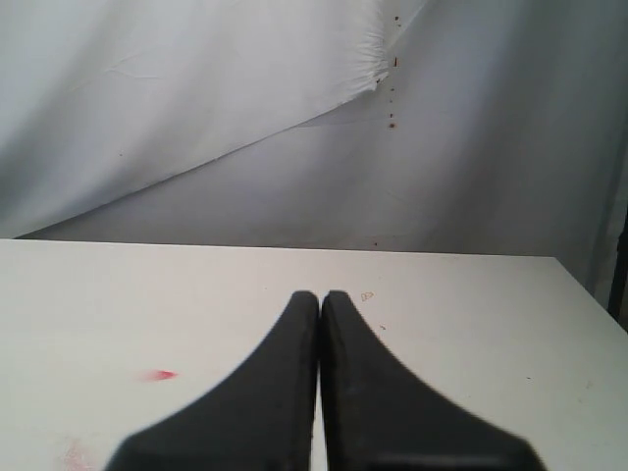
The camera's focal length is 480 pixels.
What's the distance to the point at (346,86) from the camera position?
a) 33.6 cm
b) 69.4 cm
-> b
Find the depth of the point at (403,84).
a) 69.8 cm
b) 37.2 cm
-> a
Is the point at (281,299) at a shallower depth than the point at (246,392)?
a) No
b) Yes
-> a
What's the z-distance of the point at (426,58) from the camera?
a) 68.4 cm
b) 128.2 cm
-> a
